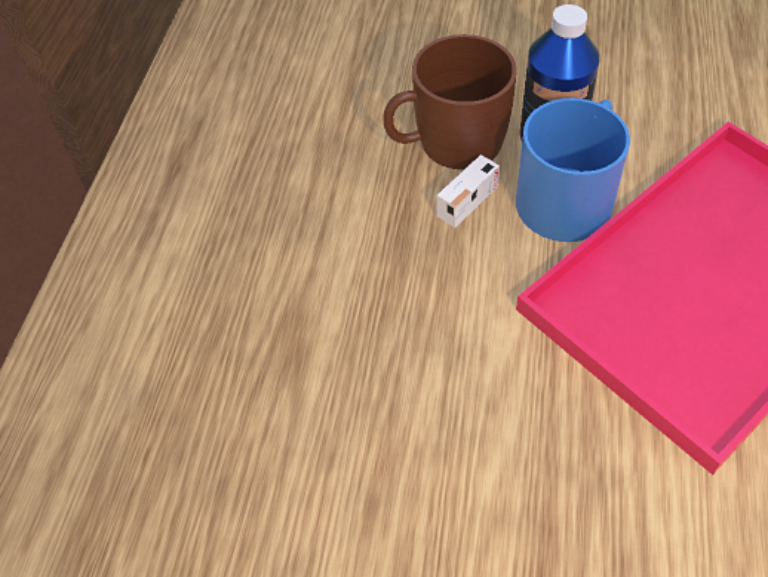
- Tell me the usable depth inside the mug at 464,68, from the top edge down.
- Approx. 88 mm
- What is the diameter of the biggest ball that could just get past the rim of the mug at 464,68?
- Approx. 89 mm
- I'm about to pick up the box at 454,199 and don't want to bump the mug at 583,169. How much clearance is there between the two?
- Approx. 20 mm
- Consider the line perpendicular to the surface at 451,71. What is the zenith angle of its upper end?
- Approx. 87°
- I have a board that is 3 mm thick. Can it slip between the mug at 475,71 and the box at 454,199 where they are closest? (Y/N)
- Y
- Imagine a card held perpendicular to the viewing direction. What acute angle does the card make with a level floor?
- Approx. 34°
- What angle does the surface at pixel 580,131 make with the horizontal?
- Approx. 90°
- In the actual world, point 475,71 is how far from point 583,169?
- Approx. 144 mm
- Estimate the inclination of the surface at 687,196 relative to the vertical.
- Approx. 90°
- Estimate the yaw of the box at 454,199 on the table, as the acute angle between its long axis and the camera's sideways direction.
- Approx. 48°
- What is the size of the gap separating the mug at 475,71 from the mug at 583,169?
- Approx. 33 mm
